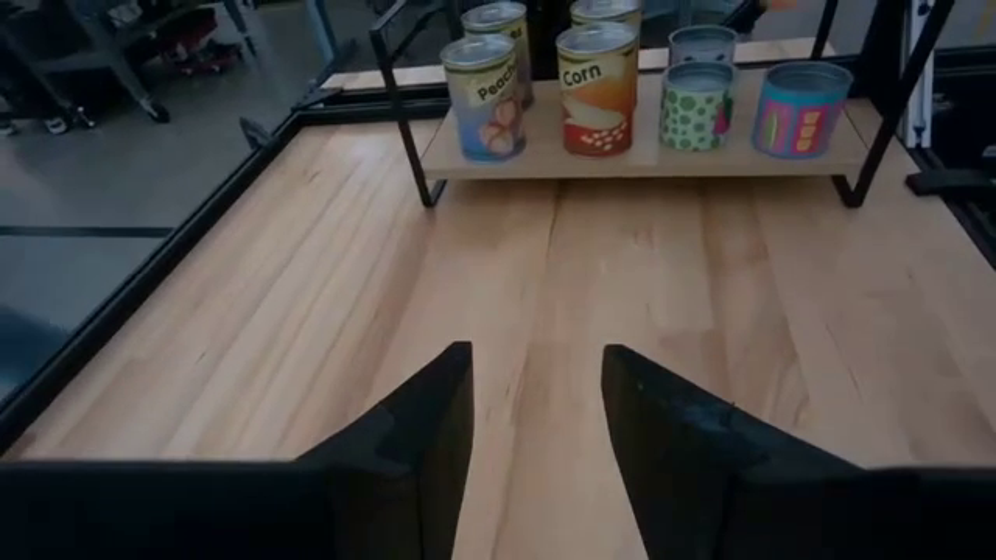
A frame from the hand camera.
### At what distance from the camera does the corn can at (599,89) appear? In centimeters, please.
About 43.1 centimeters from the camera.

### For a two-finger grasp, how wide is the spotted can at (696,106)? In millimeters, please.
Approximately 60 millimeters.

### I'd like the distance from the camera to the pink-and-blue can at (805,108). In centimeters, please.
The depth is 40.1 centimeters.

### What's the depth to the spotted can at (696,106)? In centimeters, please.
The depth is 43.6 centimeters.

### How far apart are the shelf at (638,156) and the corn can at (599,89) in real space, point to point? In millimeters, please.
I get 76 millimeters.

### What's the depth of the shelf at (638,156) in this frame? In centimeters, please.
The depth is 47.2 centimeters.

